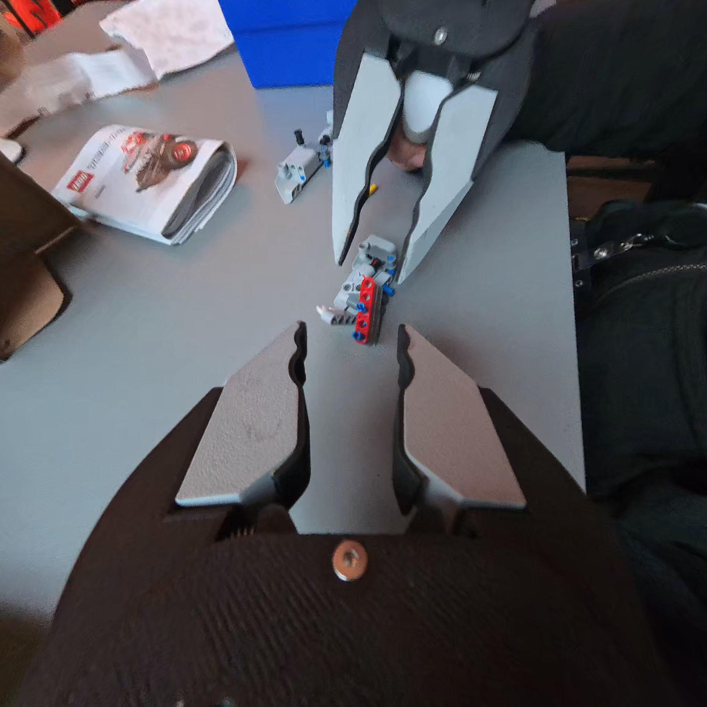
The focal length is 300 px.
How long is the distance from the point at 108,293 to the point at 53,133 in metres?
0.278

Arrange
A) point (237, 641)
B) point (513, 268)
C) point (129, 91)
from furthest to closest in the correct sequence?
point (129, 91), point (513, 268), point (237, 641)

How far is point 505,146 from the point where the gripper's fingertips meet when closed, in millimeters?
249

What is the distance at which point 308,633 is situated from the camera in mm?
42

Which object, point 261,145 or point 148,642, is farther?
point 261,145

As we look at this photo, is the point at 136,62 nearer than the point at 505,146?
No

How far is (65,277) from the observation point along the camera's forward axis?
0.241 meters

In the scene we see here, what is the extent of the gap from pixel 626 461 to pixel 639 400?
37 mm

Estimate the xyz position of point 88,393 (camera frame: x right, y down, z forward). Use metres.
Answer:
(-0.174, 0.026, 0.195)

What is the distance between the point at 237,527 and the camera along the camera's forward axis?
0.064 meters

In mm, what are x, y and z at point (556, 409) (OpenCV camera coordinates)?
(115, 32, 168)

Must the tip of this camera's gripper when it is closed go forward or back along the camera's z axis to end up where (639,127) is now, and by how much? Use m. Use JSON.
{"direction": "forward", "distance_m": 0.081}

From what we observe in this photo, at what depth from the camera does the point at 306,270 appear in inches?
8.89

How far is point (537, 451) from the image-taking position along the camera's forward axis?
7.3 cm

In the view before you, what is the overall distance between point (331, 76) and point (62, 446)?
0.419 metres

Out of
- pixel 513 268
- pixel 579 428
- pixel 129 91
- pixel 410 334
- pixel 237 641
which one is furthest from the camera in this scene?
pixel 129 91

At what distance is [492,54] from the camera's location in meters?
0.143

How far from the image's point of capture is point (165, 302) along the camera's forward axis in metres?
0.223

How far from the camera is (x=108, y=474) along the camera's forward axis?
0.172 m

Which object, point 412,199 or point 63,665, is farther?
point 412,199

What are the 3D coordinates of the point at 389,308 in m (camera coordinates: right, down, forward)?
(0.025, -0.031, 0.206)

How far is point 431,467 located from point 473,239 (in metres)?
0.207

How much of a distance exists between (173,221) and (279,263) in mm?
94

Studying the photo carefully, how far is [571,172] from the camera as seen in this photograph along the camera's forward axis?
1107 millimetres

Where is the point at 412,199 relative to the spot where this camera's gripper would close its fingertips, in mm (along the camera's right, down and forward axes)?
(50, -114, 96)

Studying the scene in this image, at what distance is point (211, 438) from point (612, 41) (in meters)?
0.345

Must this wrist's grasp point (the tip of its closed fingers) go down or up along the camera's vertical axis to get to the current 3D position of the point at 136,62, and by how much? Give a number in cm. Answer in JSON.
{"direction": "up", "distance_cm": 32.1}
